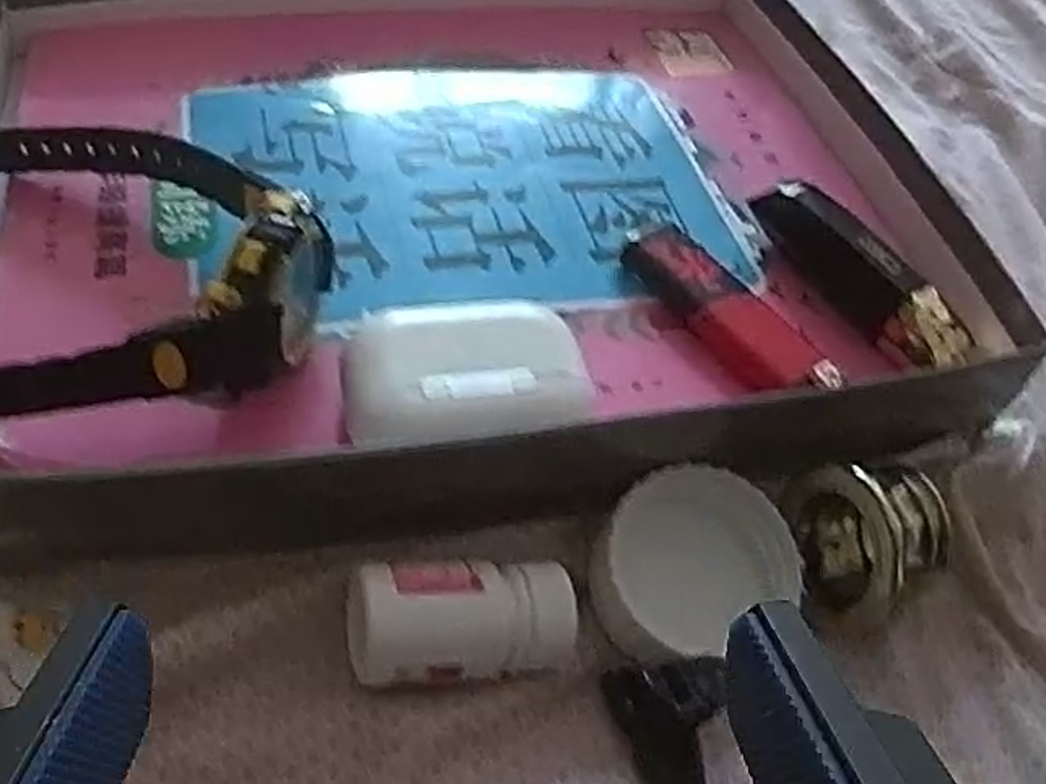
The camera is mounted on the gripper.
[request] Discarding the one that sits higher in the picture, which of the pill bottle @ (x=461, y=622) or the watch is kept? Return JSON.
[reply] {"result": "the pill bottle"}
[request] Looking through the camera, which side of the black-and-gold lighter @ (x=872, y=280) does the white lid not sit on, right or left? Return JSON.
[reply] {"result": "right"}
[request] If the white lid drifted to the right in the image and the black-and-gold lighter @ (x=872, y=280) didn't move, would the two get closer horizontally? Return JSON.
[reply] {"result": "yes"}
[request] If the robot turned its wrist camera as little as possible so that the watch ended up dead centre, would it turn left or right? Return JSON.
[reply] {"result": "left"}
